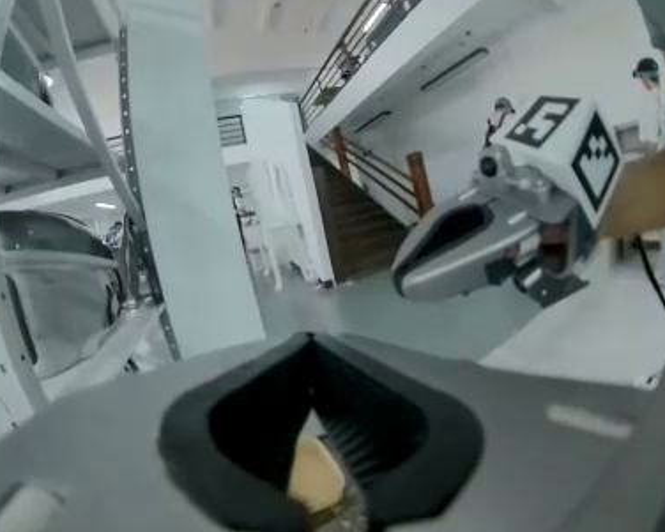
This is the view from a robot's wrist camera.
### How far away does the surface at (x=315, y=124) sit from the point where this was shot, in meters? Return JSON.
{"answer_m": 5.13}

### Compute the norm of the vector from the surface at (x=363, y=228) to the surface at (x=366, y=269). I need it in meters. Return JSON.
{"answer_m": 0.73}

### How far is the surface at (x=363, y=228) from me, looking through this camera, in meters? Return JSON.
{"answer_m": 3.62}

### I want to know how far the surface at (x=76, y=317) is from the camera. I need it in meters. Return JSON.
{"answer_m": 0.33}

### Under 7 m from the camera, the surface at (x=329, y=273)? Return JSON.
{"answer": true}

### Along the viewing direction, how far away is the surface at (x=366, y=269), in meters? Return JSON.
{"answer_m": 3.12}

### So is the surface at (x=64, y=285) further from the camera than 0.1 m, would you say? Return JSON.
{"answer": true}

### In this picture, how far from the camera is the surface at (x=257, y=281), in meters? Return JSON.
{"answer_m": 3.71}

